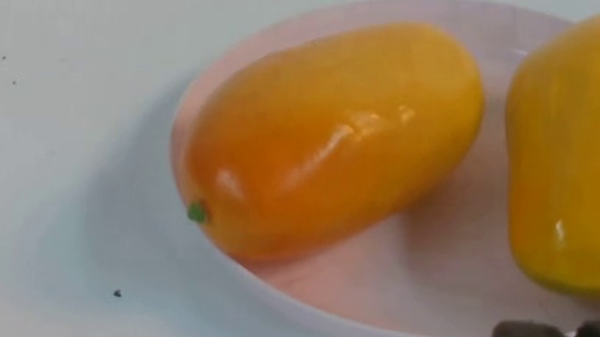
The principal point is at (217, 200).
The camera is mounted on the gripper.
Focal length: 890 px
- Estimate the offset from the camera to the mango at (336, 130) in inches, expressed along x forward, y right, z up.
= (10.3, 1.4, 0.8)
